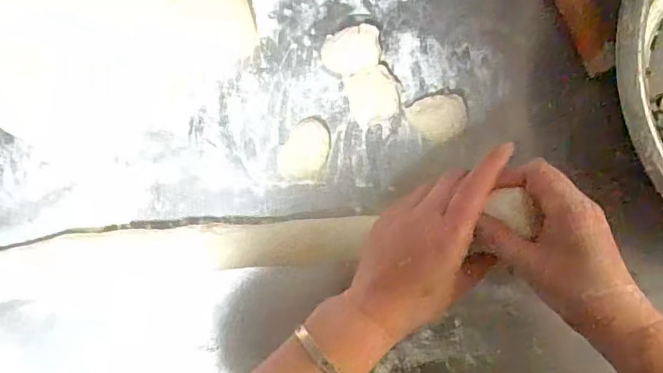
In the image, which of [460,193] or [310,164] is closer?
[460,193]

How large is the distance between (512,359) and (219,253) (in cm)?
27.3

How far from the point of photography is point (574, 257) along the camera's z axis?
0.998 feet

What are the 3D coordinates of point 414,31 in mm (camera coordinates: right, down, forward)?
(75, -139, 456)

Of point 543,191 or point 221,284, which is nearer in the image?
point 543,191

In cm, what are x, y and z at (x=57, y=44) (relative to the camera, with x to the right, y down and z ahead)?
(-24.9, -12.9, 46.3)

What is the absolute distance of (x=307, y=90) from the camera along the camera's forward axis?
0.46 meters

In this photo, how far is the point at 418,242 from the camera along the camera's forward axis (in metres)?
0.33

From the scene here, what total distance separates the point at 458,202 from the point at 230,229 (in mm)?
212

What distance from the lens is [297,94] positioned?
1.510 ft

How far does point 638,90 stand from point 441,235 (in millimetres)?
173

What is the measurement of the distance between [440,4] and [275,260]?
0.880 feet

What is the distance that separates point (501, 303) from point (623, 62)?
0.22 metres

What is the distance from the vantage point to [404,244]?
0.34 meters

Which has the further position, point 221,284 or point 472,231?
point 221,284

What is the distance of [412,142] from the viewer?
453 mm

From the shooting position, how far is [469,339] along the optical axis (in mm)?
454

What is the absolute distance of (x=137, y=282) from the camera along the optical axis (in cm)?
46.8

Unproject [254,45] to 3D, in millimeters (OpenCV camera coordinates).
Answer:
(-70, -129, 465)

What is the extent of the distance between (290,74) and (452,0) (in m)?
0.16

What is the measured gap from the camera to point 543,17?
44.6cm
